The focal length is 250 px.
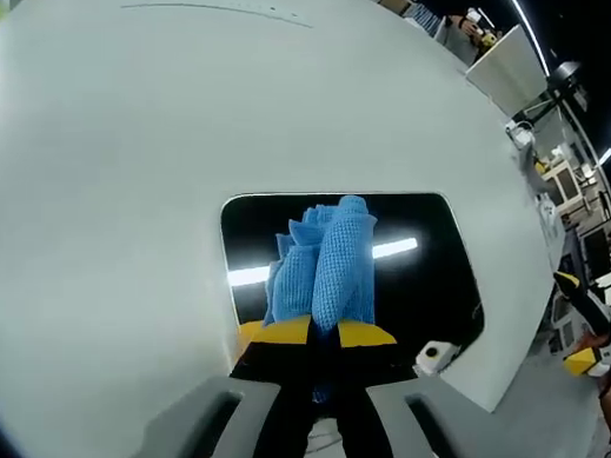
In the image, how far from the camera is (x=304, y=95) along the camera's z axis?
0.213m

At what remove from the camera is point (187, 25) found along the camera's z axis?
0.635 feet

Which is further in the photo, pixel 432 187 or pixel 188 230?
pixel 432 187

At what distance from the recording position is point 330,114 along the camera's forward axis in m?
0.218

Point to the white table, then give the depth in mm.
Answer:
(107, 176), 115 mm

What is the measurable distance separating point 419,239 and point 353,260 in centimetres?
10.8

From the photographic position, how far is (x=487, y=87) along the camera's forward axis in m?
0.752

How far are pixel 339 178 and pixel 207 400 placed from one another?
0.170 m

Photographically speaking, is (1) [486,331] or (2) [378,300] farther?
(1) [486,331]

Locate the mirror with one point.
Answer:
(425, 258)

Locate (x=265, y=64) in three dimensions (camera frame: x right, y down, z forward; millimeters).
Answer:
(-43, -166, 211)

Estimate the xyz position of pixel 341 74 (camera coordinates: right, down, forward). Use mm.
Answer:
(43, -190, 264)

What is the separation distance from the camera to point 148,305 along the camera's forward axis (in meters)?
0.104

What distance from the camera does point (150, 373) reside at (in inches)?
3.59

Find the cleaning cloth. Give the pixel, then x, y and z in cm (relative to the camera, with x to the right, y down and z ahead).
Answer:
(325, 264), at (1.0, 1.8, 12.4)

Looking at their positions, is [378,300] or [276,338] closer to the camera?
[276,338]

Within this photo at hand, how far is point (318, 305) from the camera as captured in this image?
0.368 feet

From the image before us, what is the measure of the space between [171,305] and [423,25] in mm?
1494

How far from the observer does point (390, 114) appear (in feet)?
0.894

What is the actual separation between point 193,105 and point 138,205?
0.292 ft
